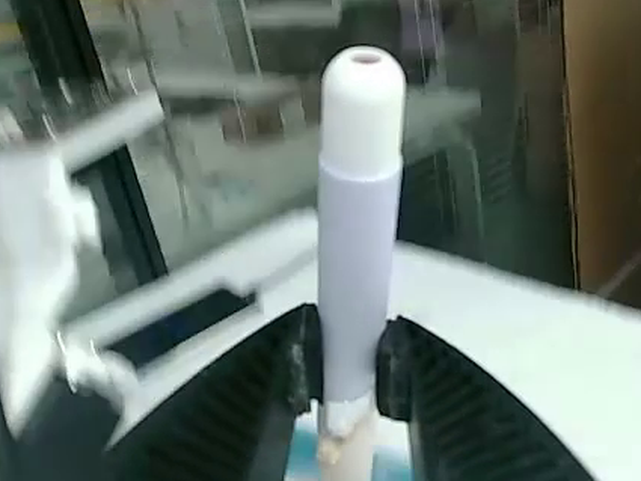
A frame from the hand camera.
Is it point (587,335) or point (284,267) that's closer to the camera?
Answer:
Point (587,335).
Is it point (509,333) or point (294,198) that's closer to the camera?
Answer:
Point (509,333).
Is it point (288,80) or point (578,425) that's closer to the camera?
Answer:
Point (578,425).
